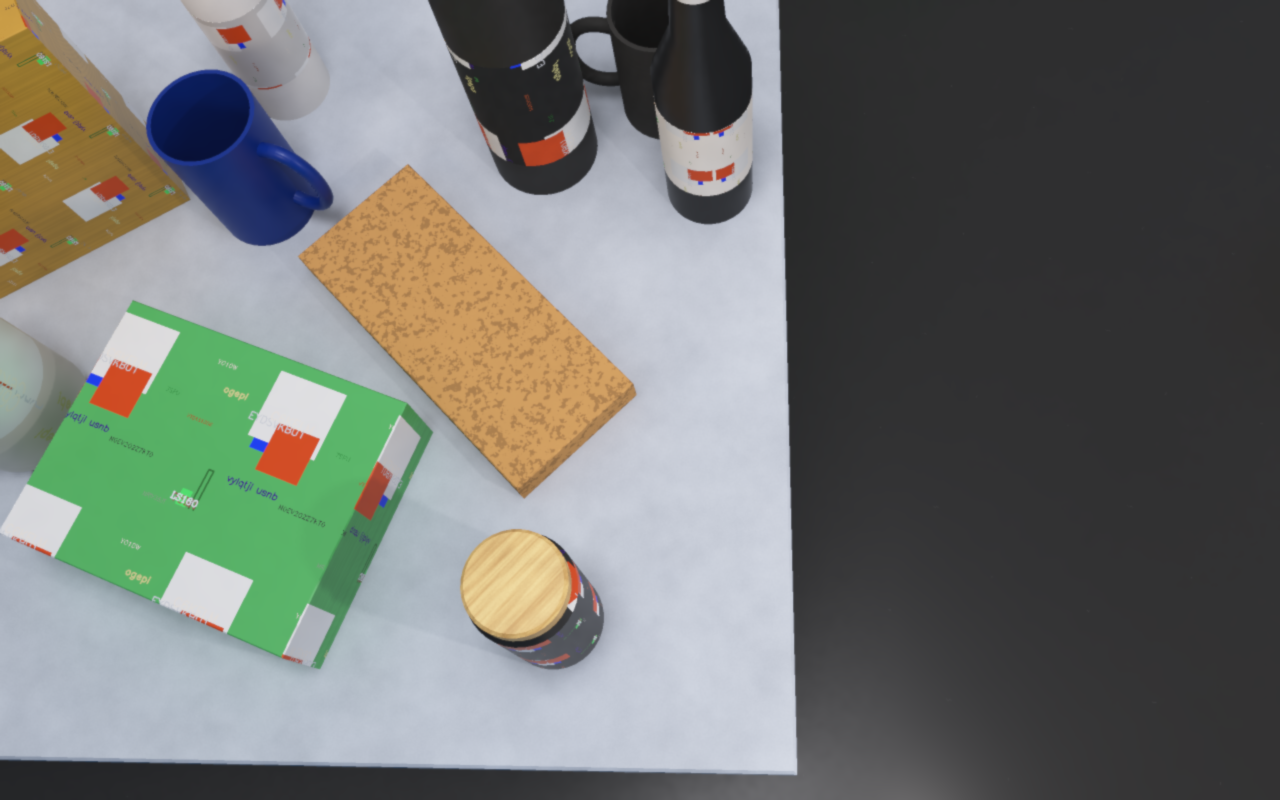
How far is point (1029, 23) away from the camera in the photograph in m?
1.577

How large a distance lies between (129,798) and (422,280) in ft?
3.025

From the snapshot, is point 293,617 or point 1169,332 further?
point 1169,332

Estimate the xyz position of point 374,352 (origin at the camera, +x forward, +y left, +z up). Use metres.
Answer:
(0.781, 0.183, 0.033)

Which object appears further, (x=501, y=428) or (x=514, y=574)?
(x=501, y=428)

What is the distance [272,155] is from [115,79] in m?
0.244

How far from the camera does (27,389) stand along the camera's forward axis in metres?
0.716

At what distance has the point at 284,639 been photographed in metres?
0.658

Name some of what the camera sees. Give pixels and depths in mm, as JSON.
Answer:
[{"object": "jar", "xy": [531, 599], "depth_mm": 578}, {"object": "mug", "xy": [243, 170], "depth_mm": 734}]

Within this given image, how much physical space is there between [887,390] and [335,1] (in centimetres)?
82.4

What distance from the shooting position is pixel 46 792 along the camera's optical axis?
1.358m

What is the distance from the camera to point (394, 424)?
0.695 m

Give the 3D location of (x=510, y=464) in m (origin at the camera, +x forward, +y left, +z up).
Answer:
(0.719, 0.082, -0.041)

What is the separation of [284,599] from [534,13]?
36.7cm

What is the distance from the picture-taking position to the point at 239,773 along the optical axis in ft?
4.407

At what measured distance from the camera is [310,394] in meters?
0.707

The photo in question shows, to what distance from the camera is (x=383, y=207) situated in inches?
31.10

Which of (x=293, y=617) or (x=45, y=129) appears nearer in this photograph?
(x=293, y=617)
